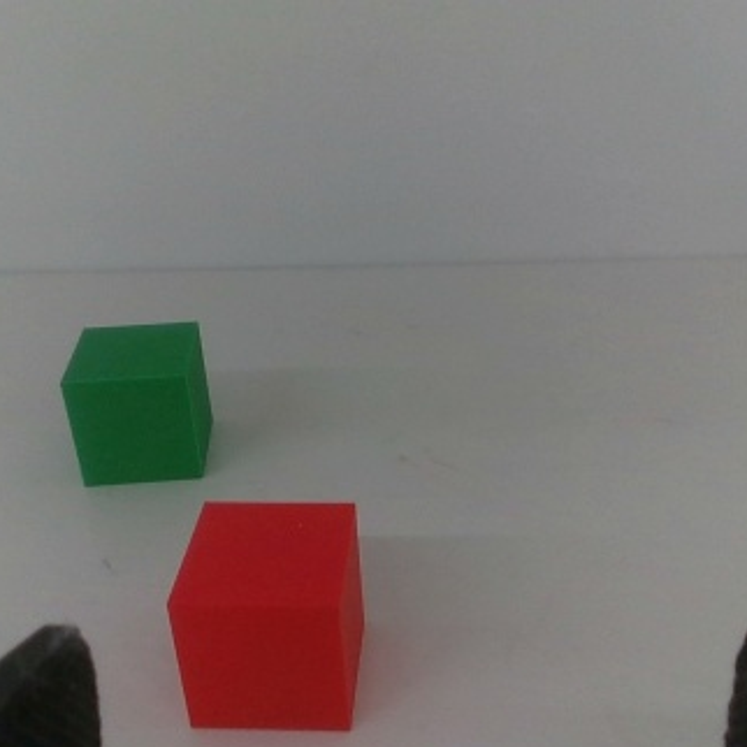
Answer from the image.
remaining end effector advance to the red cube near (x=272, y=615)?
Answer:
Estimated 15.6 centimetres.
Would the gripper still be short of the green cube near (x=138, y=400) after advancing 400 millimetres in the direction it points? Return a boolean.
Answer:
False
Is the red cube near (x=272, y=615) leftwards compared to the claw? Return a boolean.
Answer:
True
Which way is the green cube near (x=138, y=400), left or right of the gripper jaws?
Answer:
Left for the green cube near (x=138, y=400).
